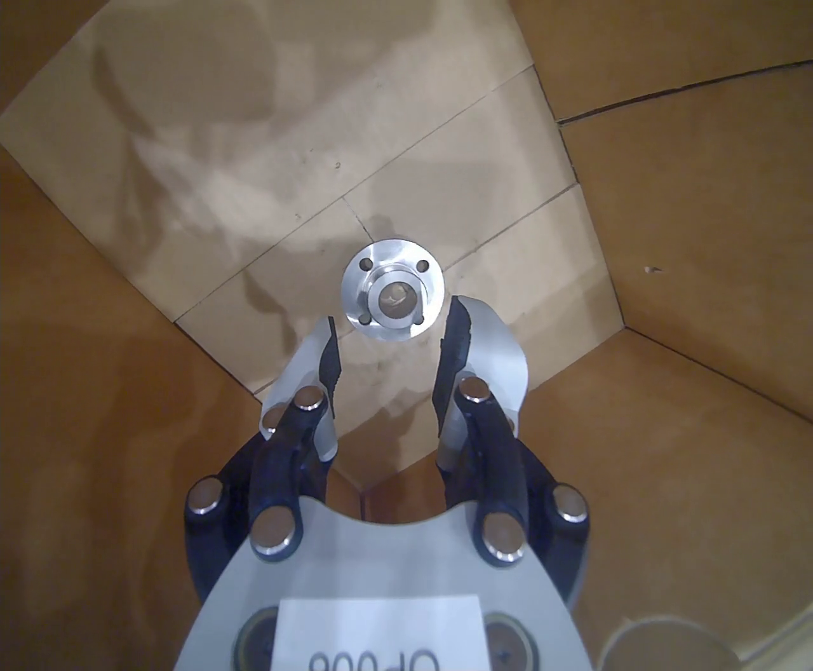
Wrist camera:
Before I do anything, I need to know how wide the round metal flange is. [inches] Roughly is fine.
I'd say 2 inches.
